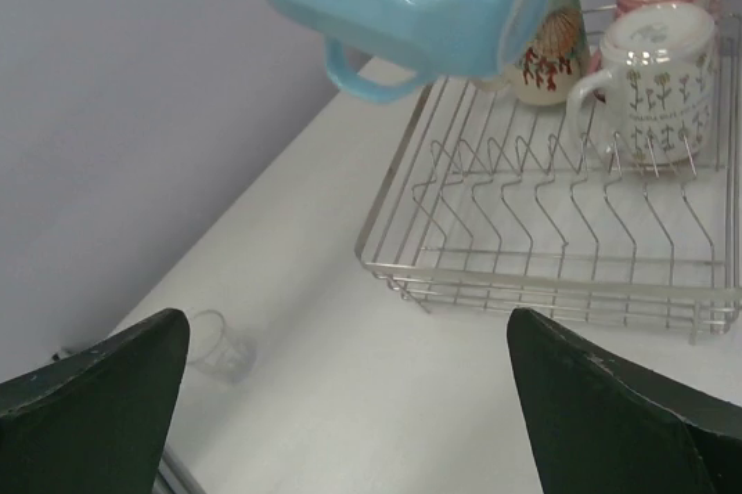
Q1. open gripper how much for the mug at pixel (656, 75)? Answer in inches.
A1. About 4.1 in across.

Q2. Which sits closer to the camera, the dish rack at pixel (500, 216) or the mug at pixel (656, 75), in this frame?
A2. The mug is nearer the lens.

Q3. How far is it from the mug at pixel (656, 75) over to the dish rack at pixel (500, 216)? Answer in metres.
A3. Just about 0.203 m.

